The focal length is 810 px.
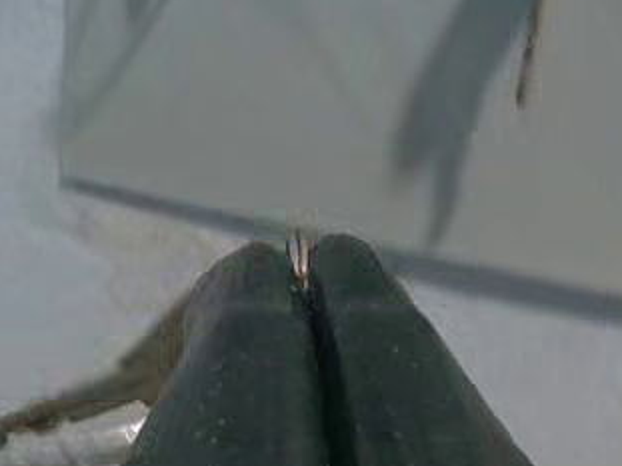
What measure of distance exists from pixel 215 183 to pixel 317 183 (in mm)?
41

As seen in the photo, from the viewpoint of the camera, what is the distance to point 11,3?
1.035 ft

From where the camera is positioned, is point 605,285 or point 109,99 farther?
point 109,99

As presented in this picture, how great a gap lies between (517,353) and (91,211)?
6.92 inches

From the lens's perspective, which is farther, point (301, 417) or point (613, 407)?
point (613, 407)

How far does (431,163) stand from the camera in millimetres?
275

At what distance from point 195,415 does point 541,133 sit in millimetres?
216

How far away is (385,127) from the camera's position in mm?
277

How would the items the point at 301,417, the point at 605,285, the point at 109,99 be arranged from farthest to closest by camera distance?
1. the point at 109,99
2. the point at 605,285
3. the point at 301,417

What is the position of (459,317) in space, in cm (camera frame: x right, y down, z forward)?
(5.1, 2.9, 28.9)

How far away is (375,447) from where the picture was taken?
0.06m

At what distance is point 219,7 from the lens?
11.17 inches

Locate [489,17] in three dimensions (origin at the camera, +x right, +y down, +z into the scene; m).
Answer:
(0.054, -0.067, 0.255)

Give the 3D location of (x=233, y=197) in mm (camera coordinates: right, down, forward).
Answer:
(-30, -14, 305)

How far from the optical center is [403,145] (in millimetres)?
276

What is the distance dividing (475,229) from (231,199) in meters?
0.09

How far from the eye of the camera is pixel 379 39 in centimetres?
26.9

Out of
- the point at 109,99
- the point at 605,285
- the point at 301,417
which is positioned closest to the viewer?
the point at 301,417

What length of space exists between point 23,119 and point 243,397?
29.3cm

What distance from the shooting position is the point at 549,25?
250mm

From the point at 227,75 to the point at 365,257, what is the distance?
20.7 centimetres

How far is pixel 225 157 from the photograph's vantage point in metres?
0.30
